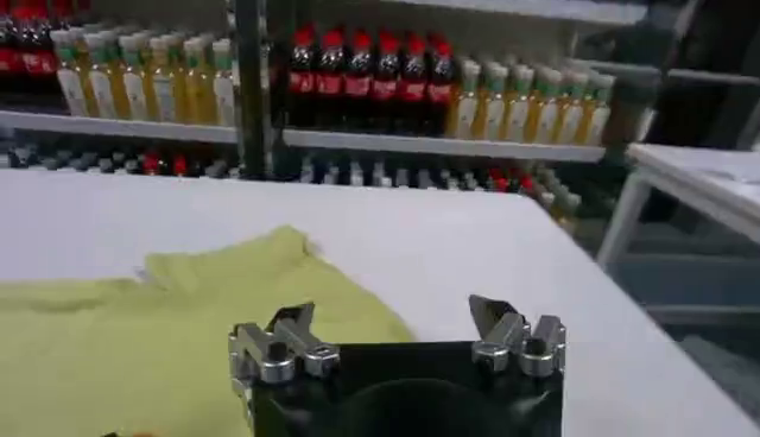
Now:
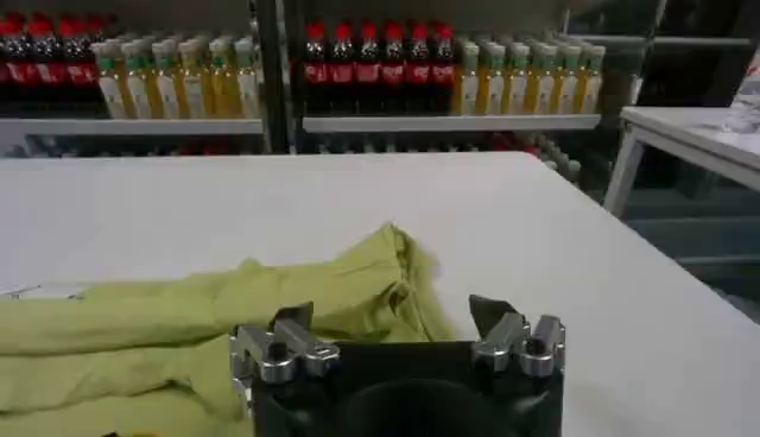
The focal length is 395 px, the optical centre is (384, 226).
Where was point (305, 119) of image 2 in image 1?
[286, 131]
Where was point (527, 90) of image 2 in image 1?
[529, 117]
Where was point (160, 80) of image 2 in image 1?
[128, 77]
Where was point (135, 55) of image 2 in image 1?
[101, 47]
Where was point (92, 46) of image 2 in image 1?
[52, 34]
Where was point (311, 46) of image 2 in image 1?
[297, 53]
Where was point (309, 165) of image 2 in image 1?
[268, 197]
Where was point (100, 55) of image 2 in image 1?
[60, 44]
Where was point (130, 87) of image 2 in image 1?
[92, 82]
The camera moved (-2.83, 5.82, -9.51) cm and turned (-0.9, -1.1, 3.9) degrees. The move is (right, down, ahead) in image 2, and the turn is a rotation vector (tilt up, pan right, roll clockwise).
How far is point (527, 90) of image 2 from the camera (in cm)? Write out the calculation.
In image 1: (529, 117)
Lens distortion: small
With the camera's turn undone = (529, 117) rotated by (0.9, 1.1, -3.9) degrees = (530, 99)
Parallax in y = 99 − 90 = 9 px, too small to triangulate
Depth ≈ 115.1 cm
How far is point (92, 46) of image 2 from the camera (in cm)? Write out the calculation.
In image 1: (52, 34)
Lens distortion: small
With the camera's turn undone = (52, 34) rotated by (0.9, 1.1, -3.9) degrees = (50, 52)
Parallax in x = 50 − 92 = -42 px
Pixels from centre = 50 − 384 = -334 px
Depth = (focal length × move right − pixels from centre × move ahead) / parallax = (395 × (-2.83) − (-334) × (-9.51)) / (-42) = (-1117.85 − 3176.34) / (-42) = -4294.19 / (-42) = 102.2 cm
